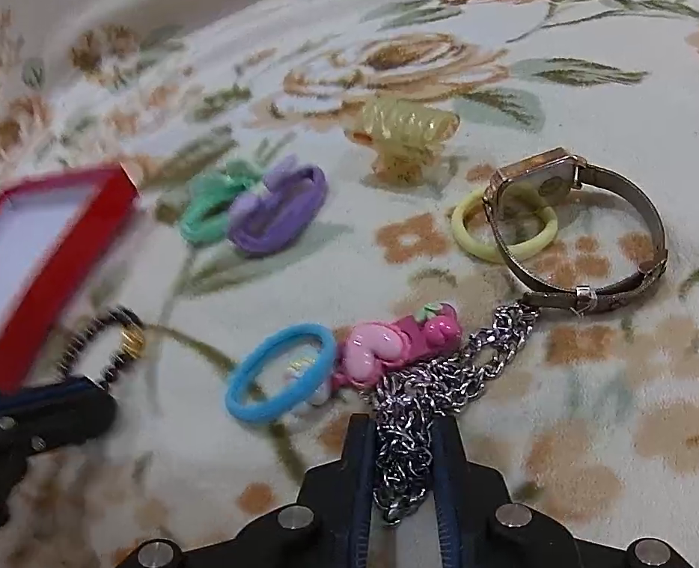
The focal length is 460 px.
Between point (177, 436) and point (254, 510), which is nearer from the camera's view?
point (254, 510)

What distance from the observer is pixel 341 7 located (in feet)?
1.18

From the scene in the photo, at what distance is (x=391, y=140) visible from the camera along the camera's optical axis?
0.18m

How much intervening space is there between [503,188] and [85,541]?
0.20 meters

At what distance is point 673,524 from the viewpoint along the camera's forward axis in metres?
0.08

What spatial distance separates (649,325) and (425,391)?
0.07 m

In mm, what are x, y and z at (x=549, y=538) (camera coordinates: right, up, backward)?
(33, -42, -63)

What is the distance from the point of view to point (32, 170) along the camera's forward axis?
0.45 meters

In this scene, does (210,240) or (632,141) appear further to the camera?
(210,240)

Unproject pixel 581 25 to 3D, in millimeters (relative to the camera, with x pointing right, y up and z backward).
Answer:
(149, 176, -244)

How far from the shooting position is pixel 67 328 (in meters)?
0.22

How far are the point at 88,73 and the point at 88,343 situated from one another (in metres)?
0.45

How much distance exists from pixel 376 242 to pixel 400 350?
0.182 feet

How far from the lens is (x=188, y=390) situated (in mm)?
165

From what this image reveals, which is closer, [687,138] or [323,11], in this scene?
[687,138]

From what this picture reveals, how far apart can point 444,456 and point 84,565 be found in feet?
0.45

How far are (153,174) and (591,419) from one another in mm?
304

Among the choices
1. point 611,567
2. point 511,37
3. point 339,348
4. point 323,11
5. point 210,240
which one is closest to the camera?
point 611,567

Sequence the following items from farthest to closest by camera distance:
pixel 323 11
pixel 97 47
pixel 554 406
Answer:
pixel 97 47 > pixel 323 11 > pixel 554 406

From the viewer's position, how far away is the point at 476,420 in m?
0.12

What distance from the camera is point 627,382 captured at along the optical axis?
110mm

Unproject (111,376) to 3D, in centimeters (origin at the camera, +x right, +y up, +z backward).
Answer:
(-10.6, -3.9, -18.1)

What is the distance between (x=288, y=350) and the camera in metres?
0.16
